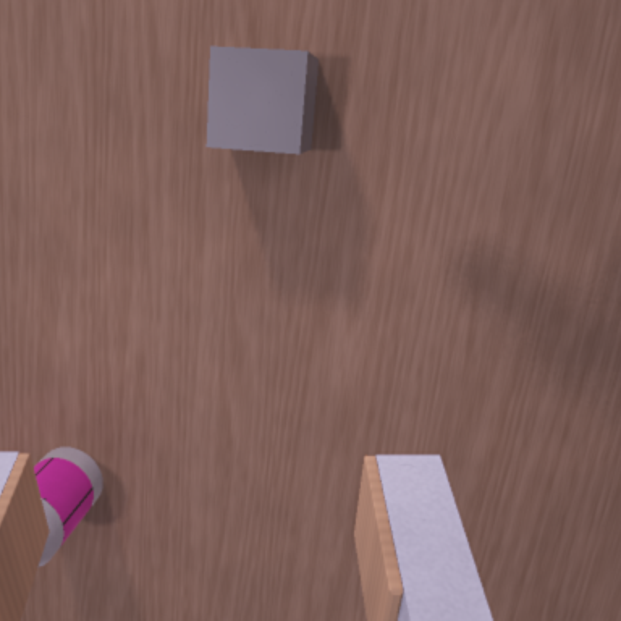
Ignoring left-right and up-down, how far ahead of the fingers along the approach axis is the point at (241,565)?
20.1 cm.

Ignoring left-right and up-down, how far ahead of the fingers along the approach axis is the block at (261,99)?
23.6 cm.

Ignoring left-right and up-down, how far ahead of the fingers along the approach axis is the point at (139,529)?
22.0 cm.

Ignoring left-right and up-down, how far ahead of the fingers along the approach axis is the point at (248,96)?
23.8 cm.

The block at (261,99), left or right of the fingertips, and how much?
1.2 cm to the right.

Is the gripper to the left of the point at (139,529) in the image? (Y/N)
N.

